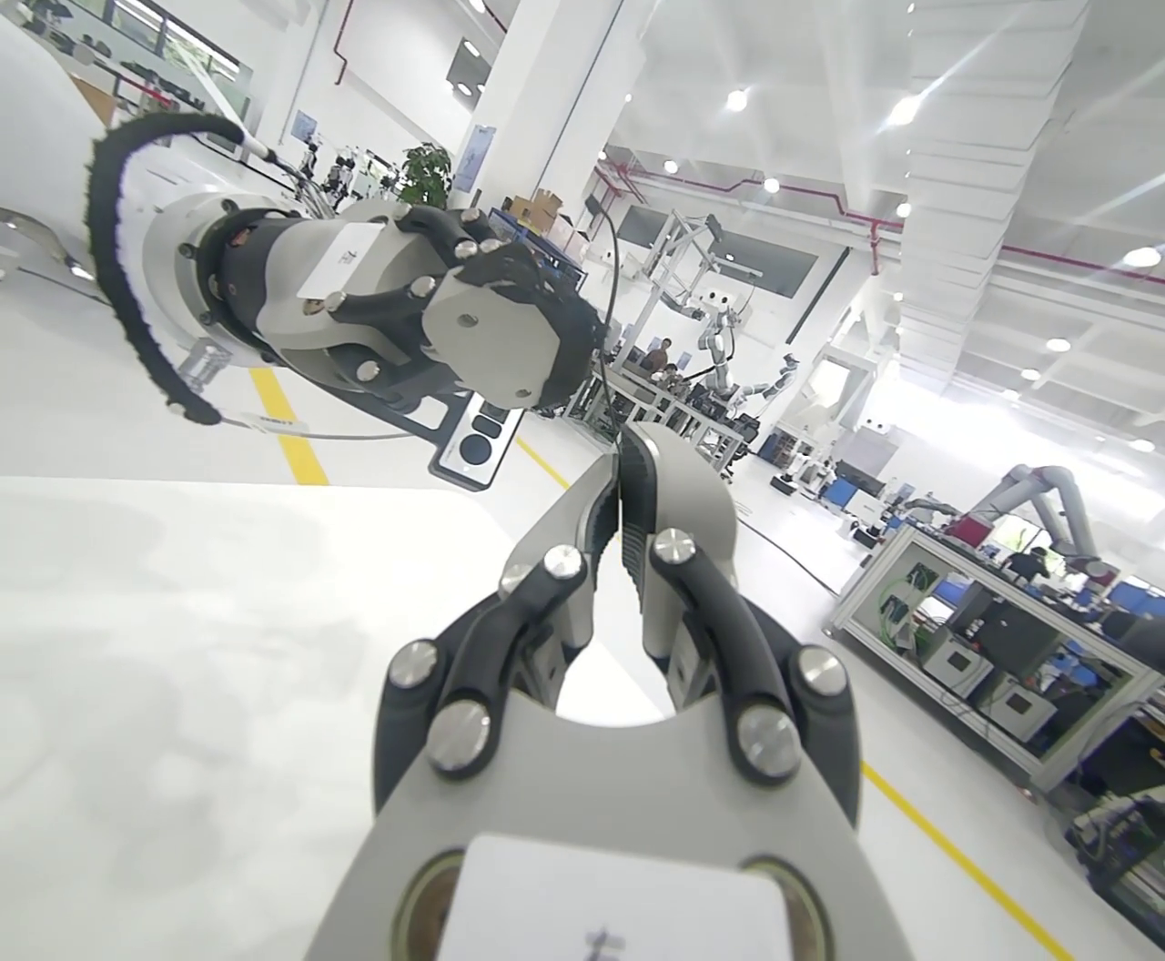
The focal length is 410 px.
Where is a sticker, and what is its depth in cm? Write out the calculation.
Location: (618, 897)
Opposite edges: (453, 897), (784, 897)
Span in pixels = 784 − 453 = 331 px
Physical span ≈ 3.5 cm
Distance from the camera = focal length × physical span / span in pixels = 410 × 3.5 / 331 = 4.3 cm
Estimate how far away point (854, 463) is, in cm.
631.7
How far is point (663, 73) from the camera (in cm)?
536.3
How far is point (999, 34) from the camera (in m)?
2.958
